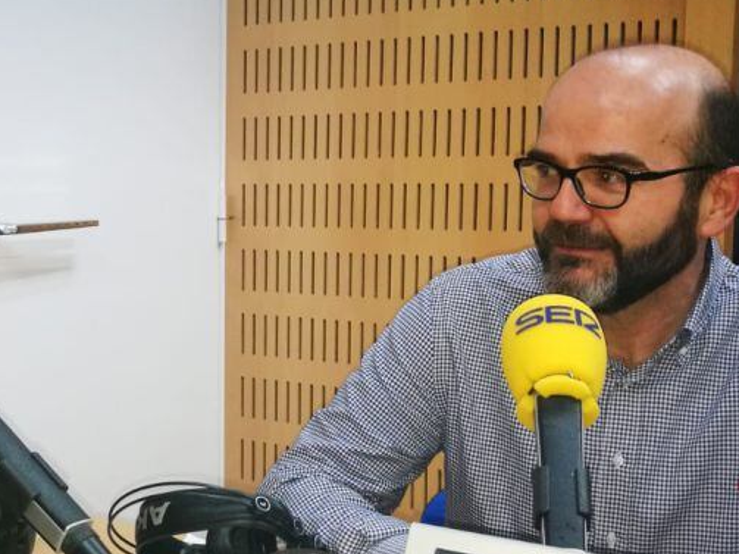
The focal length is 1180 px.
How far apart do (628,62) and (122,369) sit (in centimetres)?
200

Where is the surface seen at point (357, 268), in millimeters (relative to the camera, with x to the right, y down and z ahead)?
(-40, -27, 3704)

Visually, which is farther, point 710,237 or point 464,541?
point 710,237

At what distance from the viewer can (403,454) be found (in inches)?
84.2

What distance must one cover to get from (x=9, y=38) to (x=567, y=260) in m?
1.72

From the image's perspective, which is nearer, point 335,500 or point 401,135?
point 335,500

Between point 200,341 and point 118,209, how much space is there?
60cm

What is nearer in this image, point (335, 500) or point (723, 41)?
point (335, 500)

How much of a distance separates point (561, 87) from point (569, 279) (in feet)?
1.04

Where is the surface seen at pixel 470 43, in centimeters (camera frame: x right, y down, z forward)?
(28, -67, 350)

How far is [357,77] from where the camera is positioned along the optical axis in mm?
3654

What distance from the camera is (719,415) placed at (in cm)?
196

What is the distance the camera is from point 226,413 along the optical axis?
3.97 metres

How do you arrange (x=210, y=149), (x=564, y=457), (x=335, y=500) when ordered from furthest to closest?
(x=210, y=149) > (x=335, y=500) > (x=564, y=457)

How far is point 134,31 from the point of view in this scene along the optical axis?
346 cm

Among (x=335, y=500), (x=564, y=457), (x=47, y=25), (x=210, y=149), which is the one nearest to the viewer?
(x=564, y=457)

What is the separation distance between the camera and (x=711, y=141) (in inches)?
79.4

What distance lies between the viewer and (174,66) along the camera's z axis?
11.9 feet

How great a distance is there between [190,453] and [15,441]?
9.02ft

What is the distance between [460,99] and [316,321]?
826 millimetres

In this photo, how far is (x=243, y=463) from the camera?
3.98 metres

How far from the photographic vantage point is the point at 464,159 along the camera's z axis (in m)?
3.53

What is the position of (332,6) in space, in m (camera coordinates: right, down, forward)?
(-0.12, -0.83, 3.67)
